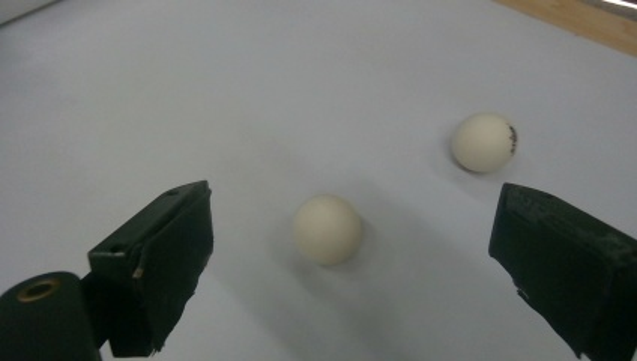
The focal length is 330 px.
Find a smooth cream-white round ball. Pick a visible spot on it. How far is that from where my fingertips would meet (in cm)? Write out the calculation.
Where the fingertips would meet: at (343, 199), depth ~ 11.2 cm
Smooth cream-white round ball: at (328, 226), depth ~ 17.4 cm
Forward = object depth - fingertip depth = 17.4 - 11.2 = 6.2 cm
Right of the fingertips ~ -0.3 cm
Down from the fingertips ~ 1.8 cm
Total distance = sqrt(forward**2 + right**2 + down**2) = sqrt(6.2**2 + (-0.3)**2 + 1.8**2) = 6.5 cm
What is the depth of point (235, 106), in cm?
26.4
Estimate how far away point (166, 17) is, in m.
0.323
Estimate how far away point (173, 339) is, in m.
0.178
